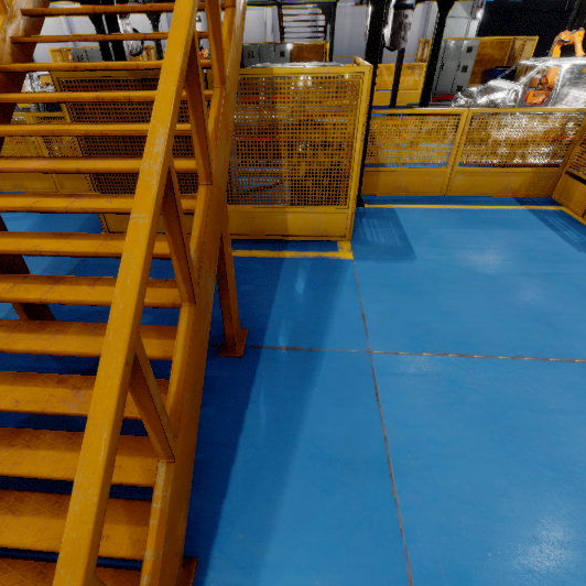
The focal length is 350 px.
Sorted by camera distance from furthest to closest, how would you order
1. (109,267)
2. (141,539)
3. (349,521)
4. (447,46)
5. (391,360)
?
(447,46) > (109,267) > (391,360) > (349,521) > (141,539)

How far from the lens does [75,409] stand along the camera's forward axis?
2047 mm

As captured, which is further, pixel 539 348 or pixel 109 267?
pixel 109 267

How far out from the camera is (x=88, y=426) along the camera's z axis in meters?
1.19

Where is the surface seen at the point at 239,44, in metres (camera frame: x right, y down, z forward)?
(-0.50, -2.26, 3.36)

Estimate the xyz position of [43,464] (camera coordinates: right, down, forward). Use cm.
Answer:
(-149, 102, 196)

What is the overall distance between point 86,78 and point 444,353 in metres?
5.41

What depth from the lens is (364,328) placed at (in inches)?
155

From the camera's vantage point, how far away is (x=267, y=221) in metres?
5.55

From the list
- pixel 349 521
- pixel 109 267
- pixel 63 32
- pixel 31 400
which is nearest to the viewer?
pixel 31 400

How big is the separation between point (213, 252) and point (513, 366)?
10.0 ft

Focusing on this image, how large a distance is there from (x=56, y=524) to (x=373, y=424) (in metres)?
2.30

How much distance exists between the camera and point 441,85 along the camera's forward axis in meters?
16.9

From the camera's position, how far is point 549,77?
12.9 meters

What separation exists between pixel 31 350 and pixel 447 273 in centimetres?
468

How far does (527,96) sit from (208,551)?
55.3ft

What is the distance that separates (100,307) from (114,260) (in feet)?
3.89

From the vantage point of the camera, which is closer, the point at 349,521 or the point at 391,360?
the point at 349,521

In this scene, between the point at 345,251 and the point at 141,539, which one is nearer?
the point at 141,539

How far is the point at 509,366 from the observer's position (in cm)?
351

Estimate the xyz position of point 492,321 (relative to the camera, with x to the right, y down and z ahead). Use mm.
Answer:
(2231, 331, 4074)

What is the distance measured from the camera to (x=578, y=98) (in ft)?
37.0

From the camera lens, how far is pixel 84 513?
1.09 m
